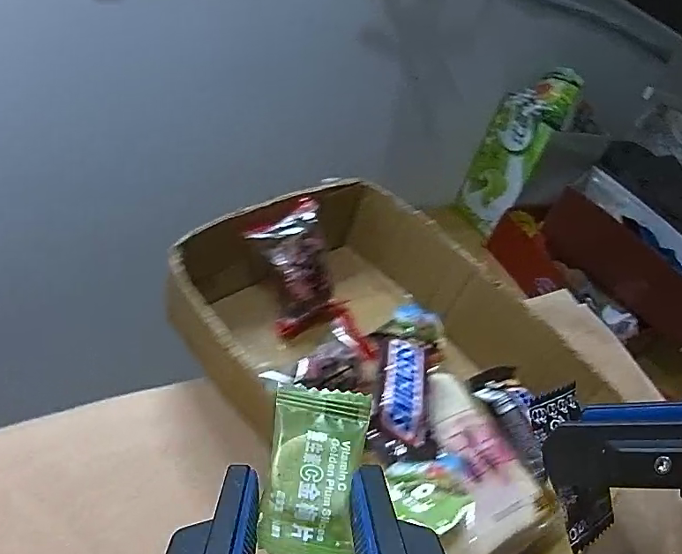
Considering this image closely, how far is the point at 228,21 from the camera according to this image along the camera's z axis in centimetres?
54.2

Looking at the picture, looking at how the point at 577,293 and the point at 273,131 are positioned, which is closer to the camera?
the point at 273,131

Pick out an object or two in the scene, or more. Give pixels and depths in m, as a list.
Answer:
- green sachet [315,475]: 0.122 m

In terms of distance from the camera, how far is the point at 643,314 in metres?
0.772

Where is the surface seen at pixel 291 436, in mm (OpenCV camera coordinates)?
(-12, 38, 127)

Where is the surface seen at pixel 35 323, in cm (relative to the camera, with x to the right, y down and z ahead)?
(-43.3, 5.7, 68.4)

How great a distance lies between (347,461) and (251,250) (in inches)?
9.03

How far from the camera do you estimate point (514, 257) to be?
2.846 ft

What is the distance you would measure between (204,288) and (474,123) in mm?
668

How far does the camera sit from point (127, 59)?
20.21 inches

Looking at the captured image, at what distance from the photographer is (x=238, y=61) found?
58.5 cm

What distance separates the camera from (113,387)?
87.1cm

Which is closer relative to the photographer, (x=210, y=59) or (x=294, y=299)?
(x=294, y=299)

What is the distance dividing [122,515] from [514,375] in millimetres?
256

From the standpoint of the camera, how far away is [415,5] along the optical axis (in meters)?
0.640

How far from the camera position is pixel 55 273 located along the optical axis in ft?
2.128

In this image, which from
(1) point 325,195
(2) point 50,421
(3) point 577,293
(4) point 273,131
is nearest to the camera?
(2) point 50,421

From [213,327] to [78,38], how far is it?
400mm
